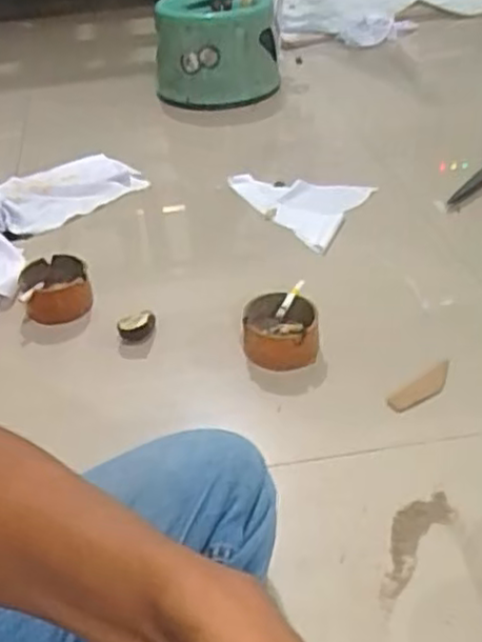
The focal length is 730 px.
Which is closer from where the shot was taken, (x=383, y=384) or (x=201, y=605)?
(x=201, y=605)

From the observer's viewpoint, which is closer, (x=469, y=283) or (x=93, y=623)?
(x=93, y=623)

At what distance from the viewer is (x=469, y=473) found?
0.68m

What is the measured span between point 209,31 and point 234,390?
0.86 meters

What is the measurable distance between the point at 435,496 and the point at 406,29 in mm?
1425

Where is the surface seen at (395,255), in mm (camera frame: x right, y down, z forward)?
(201, -86, 965)

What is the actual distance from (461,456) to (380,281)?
270 mm

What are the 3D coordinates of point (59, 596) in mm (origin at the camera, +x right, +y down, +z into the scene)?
(-75, 113, 301)

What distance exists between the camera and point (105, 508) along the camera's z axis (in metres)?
0.31

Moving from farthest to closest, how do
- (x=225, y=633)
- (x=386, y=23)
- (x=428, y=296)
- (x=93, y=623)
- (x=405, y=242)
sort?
(x=386, y=23)
(x=405, y=242)
(x=428, y=296)
(x=93, y=623)
(x=225, y=633)

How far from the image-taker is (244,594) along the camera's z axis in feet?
0.89

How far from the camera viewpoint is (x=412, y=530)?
0.63 m

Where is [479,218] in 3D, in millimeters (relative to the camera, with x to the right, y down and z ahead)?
(336, -146, 1050)

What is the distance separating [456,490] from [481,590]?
3.93 inches

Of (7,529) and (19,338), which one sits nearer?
(7,529)

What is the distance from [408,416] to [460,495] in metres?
0.10

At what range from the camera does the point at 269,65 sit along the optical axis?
1439 millimetres

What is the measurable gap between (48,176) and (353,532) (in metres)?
0.83

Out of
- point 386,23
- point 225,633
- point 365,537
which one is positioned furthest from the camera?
point 386,23

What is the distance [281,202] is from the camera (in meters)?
1.10

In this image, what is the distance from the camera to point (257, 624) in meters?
0.26

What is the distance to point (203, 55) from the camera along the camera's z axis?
54.72 inches

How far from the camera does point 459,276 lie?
0.92 m
